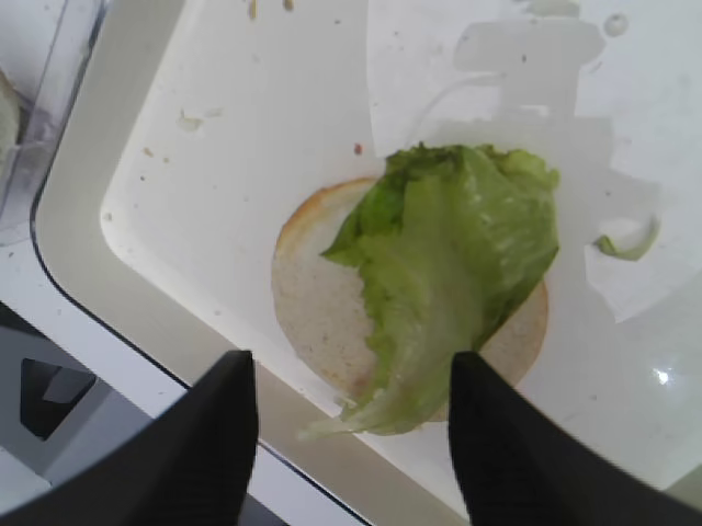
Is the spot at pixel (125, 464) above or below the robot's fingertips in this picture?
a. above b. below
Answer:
b
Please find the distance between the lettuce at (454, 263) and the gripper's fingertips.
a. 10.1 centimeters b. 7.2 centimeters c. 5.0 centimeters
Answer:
c
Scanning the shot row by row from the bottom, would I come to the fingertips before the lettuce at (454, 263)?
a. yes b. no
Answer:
a
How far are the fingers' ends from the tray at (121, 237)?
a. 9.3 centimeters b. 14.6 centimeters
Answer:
b
